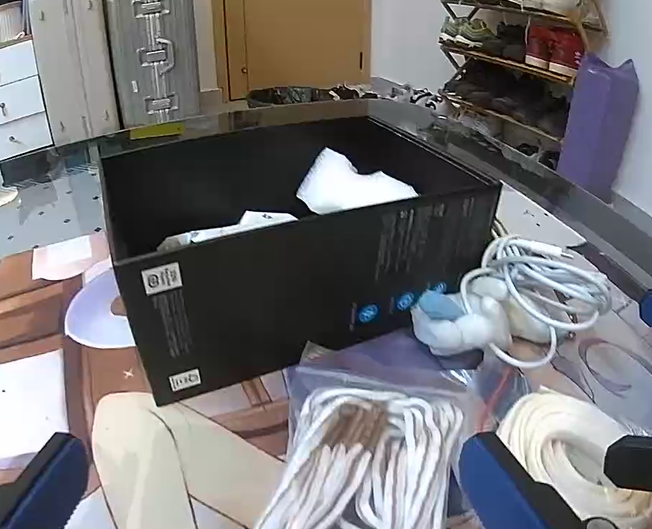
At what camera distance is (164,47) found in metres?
1.551

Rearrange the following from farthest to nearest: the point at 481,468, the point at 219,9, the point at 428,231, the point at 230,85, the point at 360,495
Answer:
the point at 230,85
the point at 219,9
the point at 428,231
the point at 360,495
the point at 481,468

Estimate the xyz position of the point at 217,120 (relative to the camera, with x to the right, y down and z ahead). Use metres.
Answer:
(-0.137, -0.191, 0.547)

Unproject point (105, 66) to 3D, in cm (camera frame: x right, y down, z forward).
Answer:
(-85.4, -82.0, 149.7)

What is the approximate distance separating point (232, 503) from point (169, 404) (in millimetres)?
56

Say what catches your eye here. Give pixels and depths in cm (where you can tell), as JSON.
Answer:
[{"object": "bagged cream rope coil", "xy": [574, 462]}, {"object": "shoe rack", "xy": [517, 22], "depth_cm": 146.9}, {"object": "loose white cable", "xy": [539, 289]}, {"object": "black box", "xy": [279, 275], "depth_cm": 16.7}]

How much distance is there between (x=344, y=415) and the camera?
157 millimetres

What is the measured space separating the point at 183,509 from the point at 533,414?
0.143 m

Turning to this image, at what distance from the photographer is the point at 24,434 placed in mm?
151

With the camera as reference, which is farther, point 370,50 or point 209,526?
point 370,50

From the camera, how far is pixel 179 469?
0.150 metres

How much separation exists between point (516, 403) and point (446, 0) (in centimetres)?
185.1

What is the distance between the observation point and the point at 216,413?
175 mm

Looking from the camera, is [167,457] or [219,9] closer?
[167,457]

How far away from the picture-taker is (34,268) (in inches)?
10.01

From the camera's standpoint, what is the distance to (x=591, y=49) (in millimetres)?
1205

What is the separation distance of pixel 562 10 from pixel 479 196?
1.417m

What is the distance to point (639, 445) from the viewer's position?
0.099 metres
